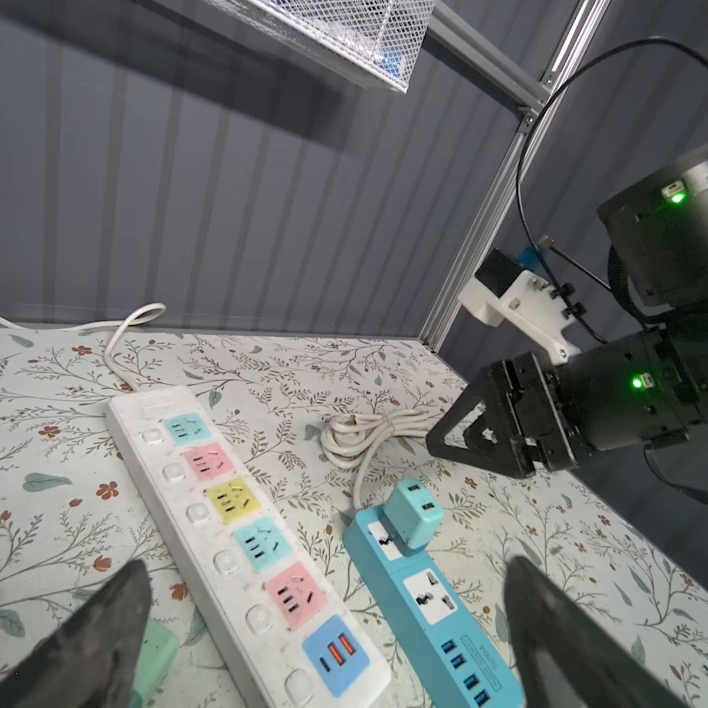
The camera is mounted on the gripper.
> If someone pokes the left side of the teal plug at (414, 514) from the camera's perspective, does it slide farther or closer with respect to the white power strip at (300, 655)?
farther
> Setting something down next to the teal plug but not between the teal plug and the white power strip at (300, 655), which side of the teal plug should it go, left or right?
right
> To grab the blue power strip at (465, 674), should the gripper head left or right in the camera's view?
right
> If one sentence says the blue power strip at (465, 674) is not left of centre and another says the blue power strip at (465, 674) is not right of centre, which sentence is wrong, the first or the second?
the second
